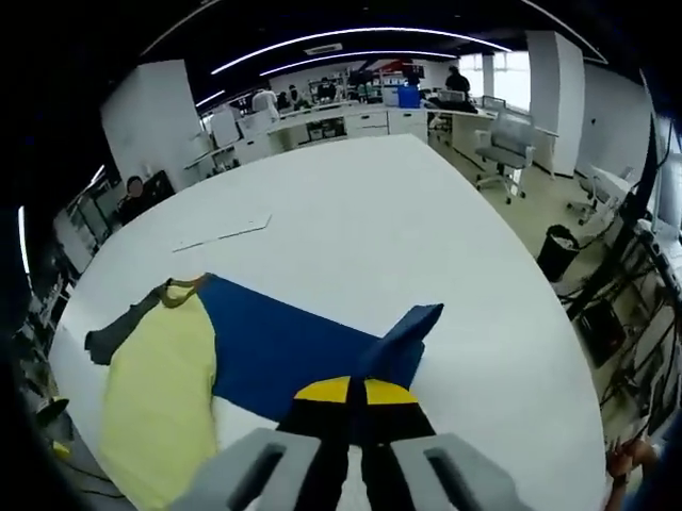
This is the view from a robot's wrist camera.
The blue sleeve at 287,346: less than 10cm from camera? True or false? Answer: false
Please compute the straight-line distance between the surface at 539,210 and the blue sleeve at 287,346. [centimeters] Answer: 252.5cm
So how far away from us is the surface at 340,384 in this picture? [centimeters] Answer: 9.9cm
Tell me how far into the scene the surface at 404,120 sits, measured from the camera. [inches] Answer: 70.0in
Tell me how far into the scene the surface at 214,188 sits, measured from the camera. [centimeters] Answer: 72.7cm
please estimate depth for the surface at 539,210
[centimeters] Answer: 162.7cm
